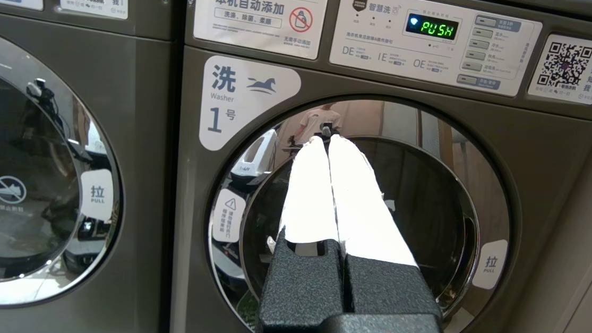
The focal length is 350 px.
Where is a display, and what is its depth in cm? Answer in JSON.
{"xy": [423, 24], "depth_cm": 47.8}
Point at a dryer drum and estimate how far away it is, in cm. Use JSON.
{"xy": [435, 173], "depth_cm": 57.1}
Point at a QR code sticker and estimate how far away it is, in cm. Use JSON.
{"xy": [567, 58], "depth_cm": 49.9}
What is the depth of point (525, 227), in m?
0.608
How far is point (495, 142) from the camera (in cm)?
54.2
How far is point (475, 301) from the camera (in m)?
0.651
